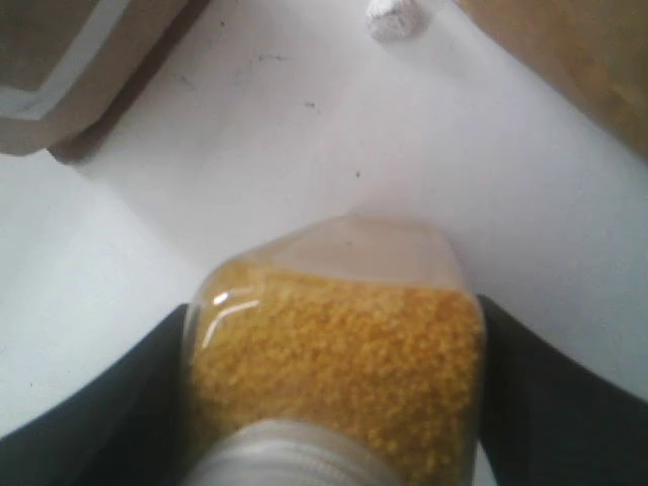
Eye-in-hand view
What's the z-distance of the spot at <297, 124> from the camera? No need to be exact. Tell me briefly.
The spot at <297, 124> is at a depth of 205 mm.

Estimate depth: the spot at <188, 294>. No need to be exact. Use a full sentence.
The range from the camera to the spot at <188, 294> is 216 mm.

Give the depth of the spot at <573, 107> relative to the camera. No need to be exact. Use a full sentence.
From the viewpoint of this photo, the spot at <573, 107> is 187 mm away.

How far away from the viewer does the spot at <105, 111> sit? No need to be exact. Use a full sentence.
The z-distance from the camera to the spot at <105, 111> is 220 mm.

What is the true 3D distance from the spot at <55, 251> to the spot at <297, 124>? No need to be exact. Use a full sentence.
A straight line from the spot at <55, 251> to the spot at <297, 124> would be 124 mm long.

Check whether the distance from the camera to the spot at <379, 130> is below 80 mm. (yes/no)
No.

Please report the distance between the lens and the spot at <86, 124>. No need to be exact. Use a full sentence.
Along the camera's viewing axis, the spot at <86, 124> is 219 mm out.

